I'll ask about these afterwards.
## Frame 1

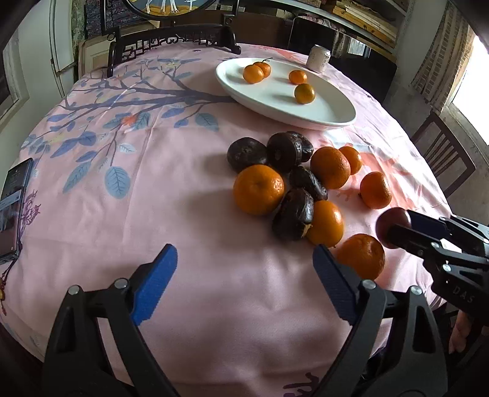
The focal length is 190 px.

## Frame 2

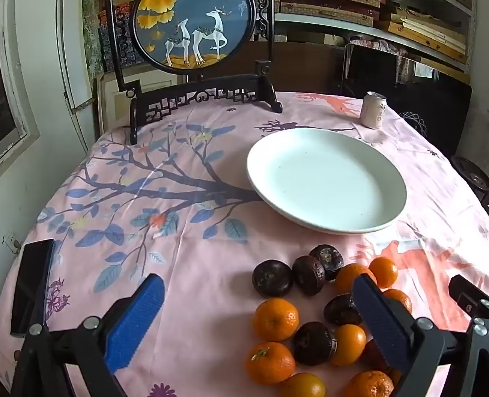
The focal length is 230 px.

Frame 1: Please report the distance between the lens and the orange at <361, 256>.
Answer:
11.9 cm
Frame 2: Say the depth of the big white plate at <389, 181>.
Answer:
32.6 cm
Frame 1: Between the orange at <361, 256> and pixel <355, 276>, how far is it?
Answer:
5.9 cm
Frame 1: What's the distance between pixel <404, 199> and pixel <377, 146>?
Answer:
10.7 cm
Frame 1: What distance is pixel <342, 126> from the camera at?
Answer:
22.1 cm
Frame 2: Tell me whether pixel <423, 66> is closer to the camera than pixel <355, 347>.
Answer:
no
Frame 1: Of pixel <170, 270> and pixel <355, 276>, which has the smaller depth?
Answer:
pixel <355, 276>
